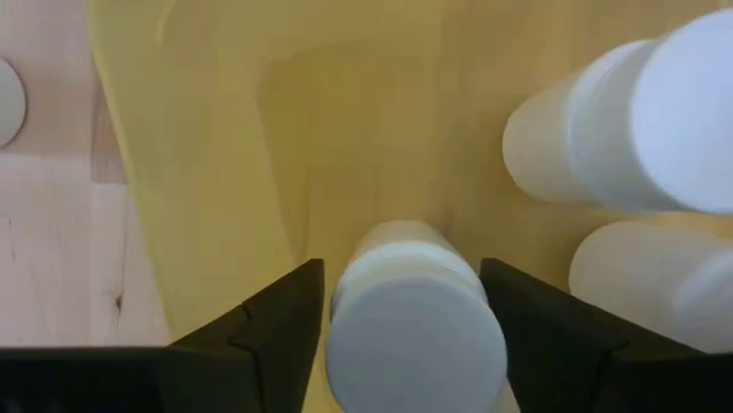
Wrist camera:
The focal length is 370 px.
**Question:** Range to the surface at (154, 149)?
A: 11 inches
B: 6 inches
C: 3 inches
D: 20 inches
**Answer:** B

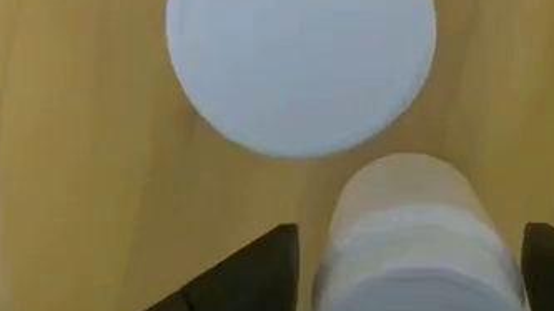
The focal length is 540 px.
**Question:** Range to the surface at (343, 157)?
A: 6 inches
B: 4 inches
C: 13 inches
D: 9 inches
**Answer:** A

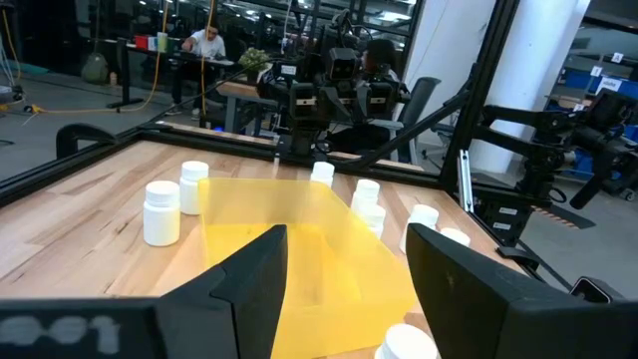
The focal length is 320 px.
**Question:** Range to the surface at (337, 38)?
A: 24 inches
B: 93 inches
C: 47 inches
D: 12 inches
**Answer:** A

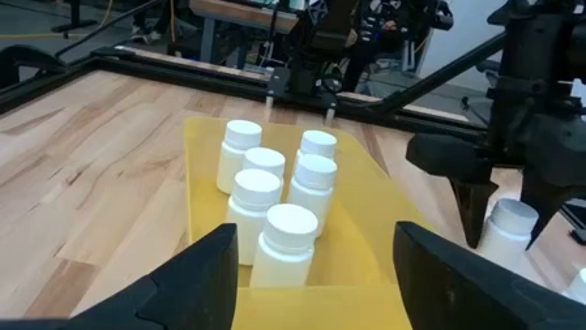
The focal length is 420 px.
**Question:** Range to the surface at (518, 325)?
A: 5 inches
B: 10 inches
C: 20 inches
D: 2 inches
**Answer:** D

